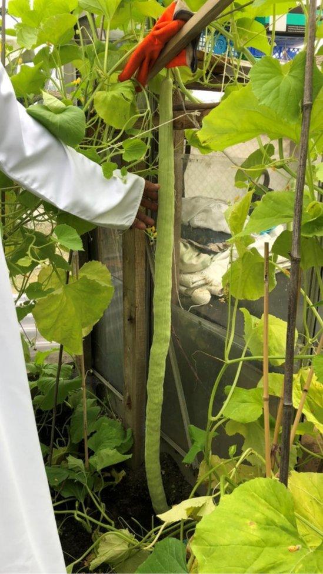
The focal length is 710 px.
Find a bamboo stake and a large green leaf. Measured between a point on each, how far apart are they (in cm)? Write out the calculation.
Bamboo stake: pixel (266, 362), depth ≈ 139.6 cm
Large green leaf: pixel (243, 122), depth ≈ 135.3 cm
Gap in the image plane ≈ 46.6 cm
Depth gap = 139.6 − 135.3 = 4.3 cm
Distance = √(gap in the image plane² + depth gap²) = √(46.6² + 4.3²) = 46.8 cm
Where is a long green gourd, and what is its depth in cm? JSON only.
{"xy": [159, 300], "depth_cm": 209.7}
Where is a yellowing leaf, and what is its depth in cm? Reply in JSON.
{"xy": [188, 509], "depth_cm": 167.8}
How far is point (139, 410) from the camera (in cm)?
273.3
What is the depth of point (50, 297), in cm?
203.7
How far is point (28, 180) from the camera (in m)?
1.798
